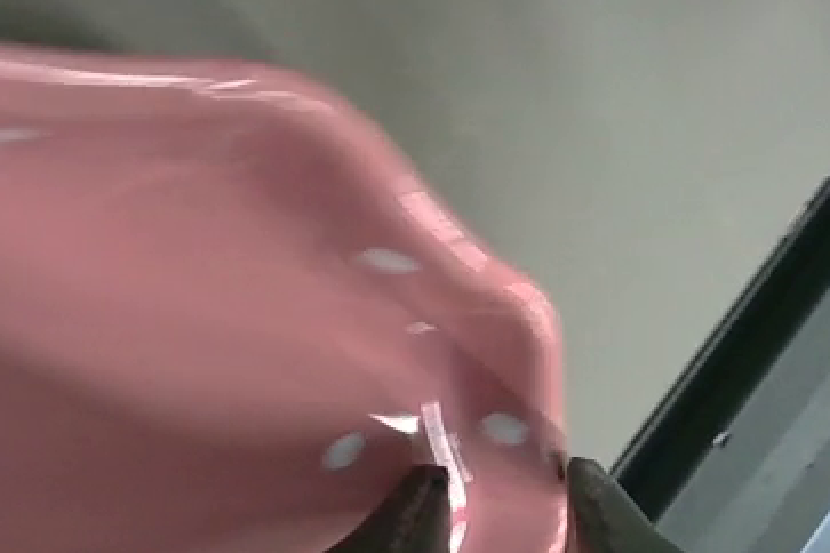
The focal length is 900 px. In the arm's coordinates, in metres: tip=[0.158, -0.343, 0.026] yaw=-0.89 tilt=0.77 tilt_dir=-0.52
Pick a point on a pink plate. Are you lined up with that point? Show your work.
Pink plate: pixel (115, 325)
Where the gripper would land, going straight down: (502, 481)
Offset right in the picture ≈ -0.048 m
Offset up in the picture ≈ 0.047 m
Picture right, in the arm's axes = (cos(yaw), sin(yaw)) = (cos(-0.89), sin(-0.89)) = (0.629, -0.777)
Picture up, in the arm's axes = (-sin(yaw), cos(yaw)) = (0.777, 0.629)
Move = offset right · picture right + offset up · picture up = -0.048 · (0.629, -0.777) + 0.047 · (0.777, 0.629) = (0.006, 0.067) m
New position = tip + move = (0.158, -0.343) + (0.006, 0.067) = (0.164, -0.276) m
Length of the move = √(0.006² + 0.067²) = 0.067 m
Lined up (within 0.02 m)? 0.067 ≥ 0.02, so no
